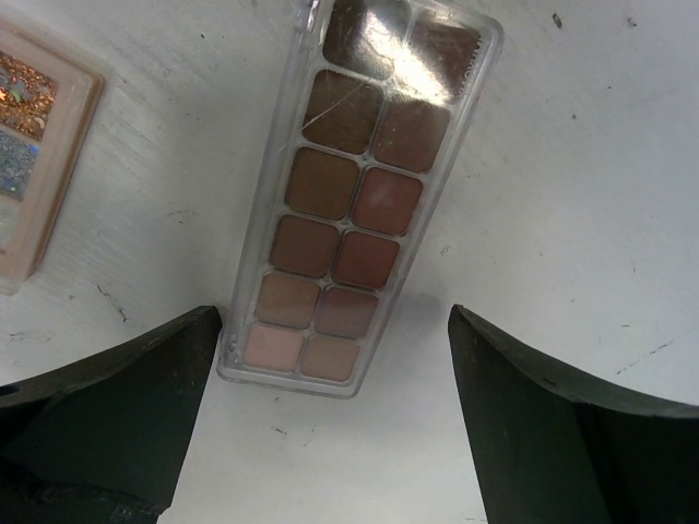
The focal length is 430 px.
<question>If a detector's box for the multicolour palette at (49, 93) landed squarely on the long nude palette at (382, 84), is the box displaced to the left or right of where it belongs?</question>
<answer>right</answer>
<question>Listing the long nude palette at (382, 84) and the multicolour palette at (49, 93) by position from left to right, someone accidentally reversed the order. Which ended up last, the long nude palette at (382, 84) or the multicolour palette at (49, 93)?</question>
<answer>the multicolour palette</answer>
